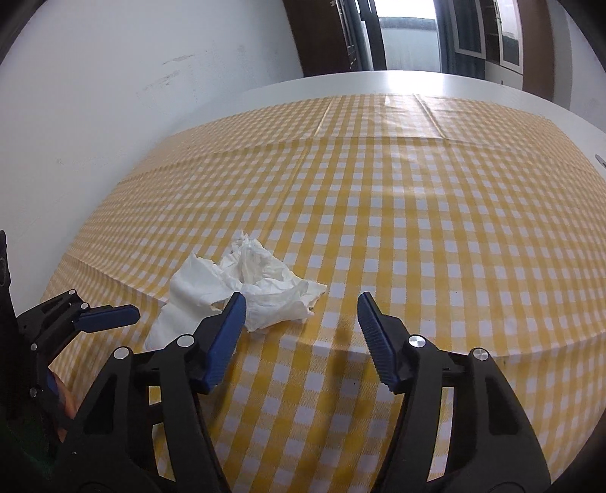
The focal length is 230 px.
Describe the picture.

A crumpled white tissue lies on a table with a yellow and white checked cover, with black and blue gripper fingers in the foreground.

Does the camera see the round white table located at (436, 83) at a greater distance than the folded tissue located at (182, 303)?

Yep

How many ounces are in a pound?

16 ounces

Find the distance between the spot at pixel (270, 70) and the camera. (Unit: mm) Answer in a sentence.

The camera depth at the spot at pixel (270, 70) is 1272 mm.

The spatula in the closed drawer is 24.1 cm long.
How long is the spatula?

24.1 cm

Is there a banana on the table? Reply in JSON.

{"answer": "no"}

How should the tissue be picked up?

Pinch it gently to avoid tearing

